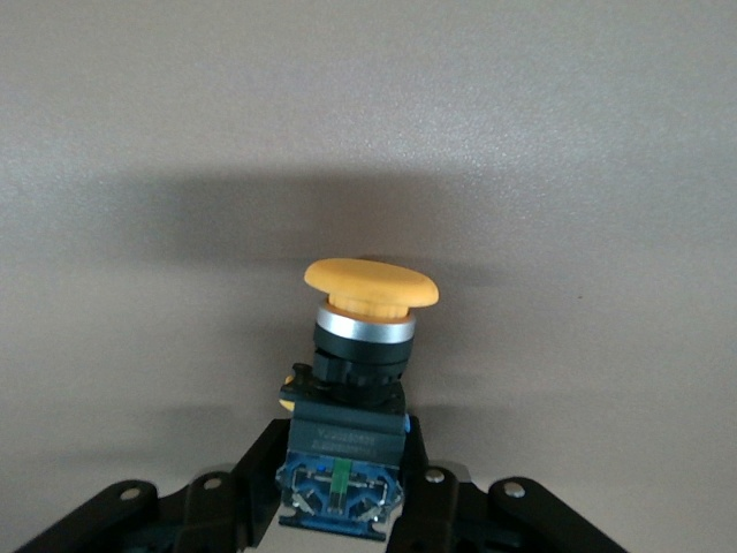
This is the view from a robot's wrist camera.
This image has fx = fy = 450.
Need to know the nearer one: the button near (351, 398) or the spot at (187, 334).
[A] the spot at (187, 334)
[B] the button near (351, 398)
[B] the button near (351, 398)
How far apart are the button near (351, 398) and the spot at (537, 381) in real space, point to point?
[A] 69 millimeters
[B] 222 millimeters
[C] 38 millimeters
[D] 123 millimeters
[A] 69 millimeters
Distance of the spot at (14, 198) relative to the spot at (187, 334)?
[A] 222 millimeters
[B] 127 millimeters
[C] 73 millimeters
[C] 73 millimeters
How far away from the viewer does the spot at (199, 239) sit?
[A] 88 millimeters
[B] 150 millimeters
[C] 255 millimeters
[B] 150 millimeters
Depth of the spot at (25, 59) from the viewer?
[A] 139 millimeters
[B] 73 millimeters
[A] 139 millimeters
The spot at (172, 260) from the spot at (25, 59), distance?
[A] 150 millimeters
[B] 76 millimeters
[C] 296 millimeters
[B] 76 millimeters
